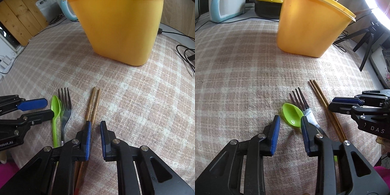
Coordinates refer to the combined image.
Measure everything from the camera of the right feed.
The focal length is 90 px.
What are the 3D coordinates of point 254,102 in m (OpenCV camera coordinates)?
(-0.056, 0.008, 0.128)

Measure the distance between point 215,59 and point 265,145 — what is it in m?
0.188

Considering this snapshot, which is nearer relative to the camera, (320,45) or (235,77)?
(235,77)

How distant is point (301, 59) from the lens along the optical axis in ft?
0.623

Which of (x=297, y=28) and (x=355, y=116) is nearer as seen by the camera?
(x=355, y=116)

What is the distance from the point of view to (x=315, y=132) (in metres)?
0.084

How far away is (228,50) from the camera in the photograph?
14.6 centimetres

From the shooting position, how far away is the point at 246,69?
0.470ft

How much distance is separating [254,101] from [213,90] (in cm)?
7.6

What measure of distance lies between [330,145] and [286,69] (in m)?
0.145

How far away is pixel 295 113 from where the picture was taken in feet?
0.445

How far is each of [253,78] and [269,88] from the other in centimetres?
3.3

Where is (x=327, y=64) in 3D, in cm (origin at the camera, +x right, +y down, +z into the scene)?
(9.1, -8.4, 21.5)

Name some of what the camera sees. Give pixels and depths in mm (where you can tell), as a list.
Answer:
- green spoon [291,115]: 134 mm
- black tripod [369,47]
- tall yellow tub [308,30]: 129 mm
- steel fork [301,102]: 149 mm
- yellow lid [271,0]
- desk [228,74]: 129 mm

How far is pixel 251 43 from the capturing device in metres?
0.170

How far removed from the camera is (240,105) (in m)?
0.120

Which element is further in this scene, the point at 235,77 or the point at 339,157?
the point at 235,77

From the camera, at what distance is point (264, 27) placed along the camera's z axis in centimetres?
20.7
